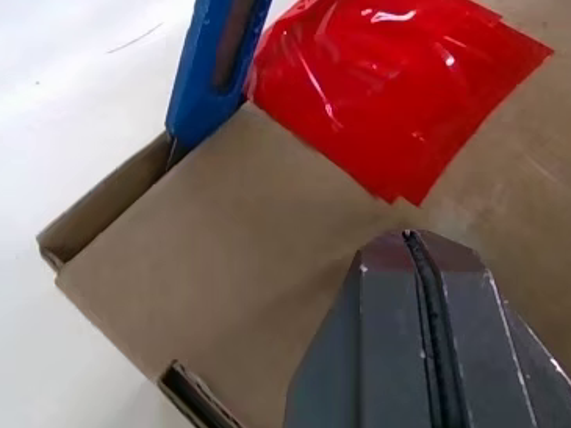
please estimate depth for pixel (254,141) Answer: Close to 4.6 inches.
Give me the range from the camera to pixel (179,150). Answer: Looks like 4.7 inches.
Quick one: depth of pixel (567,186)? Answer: Roughly 4.1 inches.
